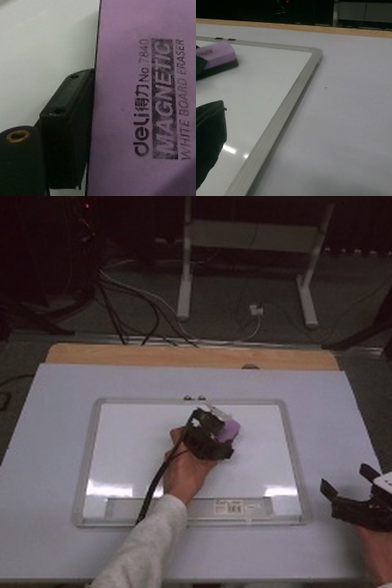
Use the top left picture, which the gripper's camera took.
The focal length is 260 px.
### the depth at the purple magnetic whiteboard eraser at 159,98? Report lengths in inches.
approximately 3.3 in

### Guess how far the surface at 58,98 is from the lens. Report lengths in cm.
approximately 7.8 cm

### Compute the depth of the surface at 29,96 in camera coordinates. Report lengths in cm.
approximately 13.5 cm

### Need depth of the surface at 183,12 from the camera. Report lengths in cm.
approximately 9.5 cm

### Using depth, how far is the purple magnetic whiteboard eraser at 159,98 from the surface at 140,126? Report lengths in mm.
approximately 11 mm

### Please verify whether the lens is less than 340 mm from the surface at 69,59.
yes

